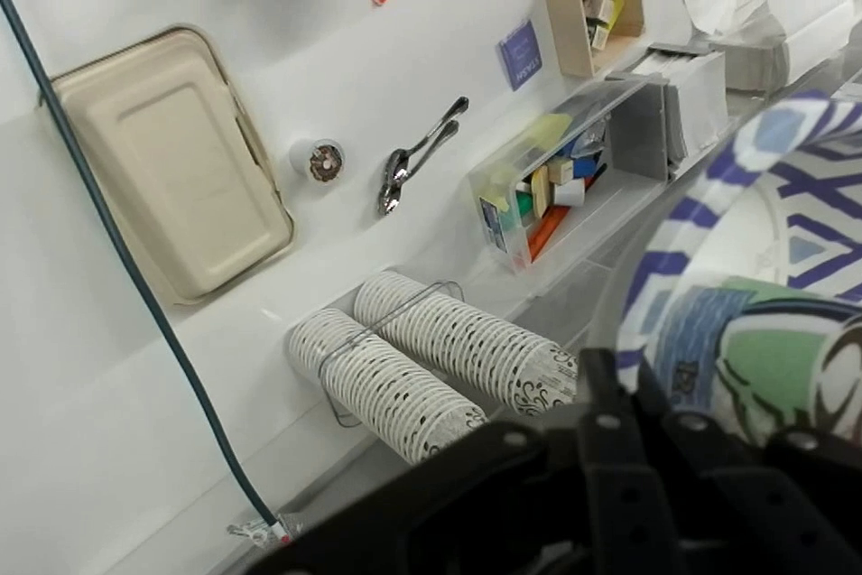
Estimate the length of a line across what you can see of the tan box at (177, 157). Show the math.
True size ≈ 21.5 cm
Opposite edges: (125, 51), (235, 276)
Apparent size = √((235 - 125)² + (276 - 51)²) = 250 px
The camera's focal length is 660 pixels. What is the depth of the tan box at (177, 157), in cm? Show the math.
Depth = focal length · true size / apparent size = 660 · 21.5 / 250 = 56.8 cm
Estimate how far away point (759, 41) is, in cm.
113.7
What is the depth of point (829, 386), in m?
0.157
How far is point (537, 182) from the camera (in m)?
0.991
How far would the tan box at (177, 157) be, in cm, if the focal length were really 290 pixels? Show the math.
Depth = focal length · true size / apparent size = 290 · 21.5 / 250 = 24.9 cm
